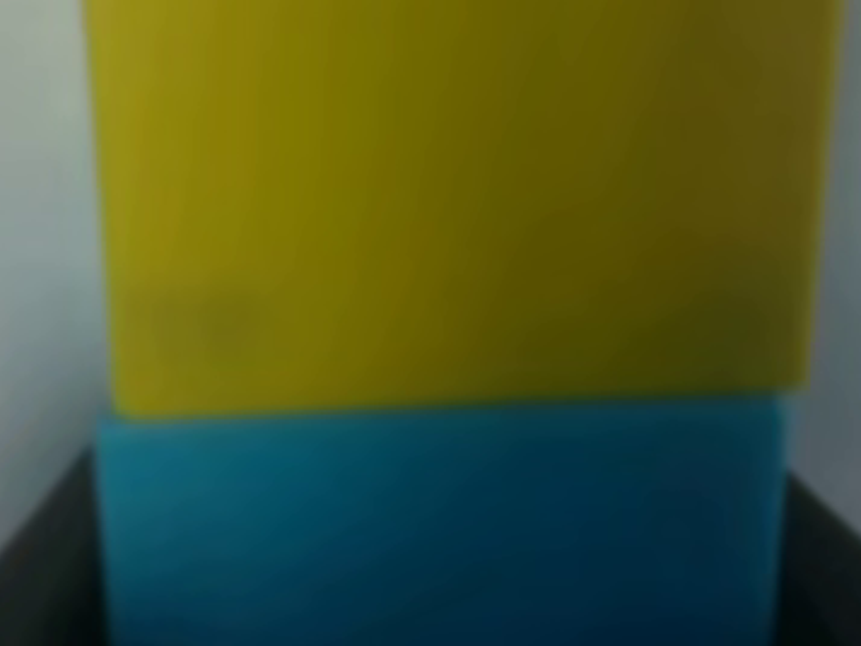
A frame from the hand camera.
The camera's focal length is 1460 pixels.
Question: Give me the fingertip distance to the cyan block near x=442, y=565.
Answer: 2.4 cm.

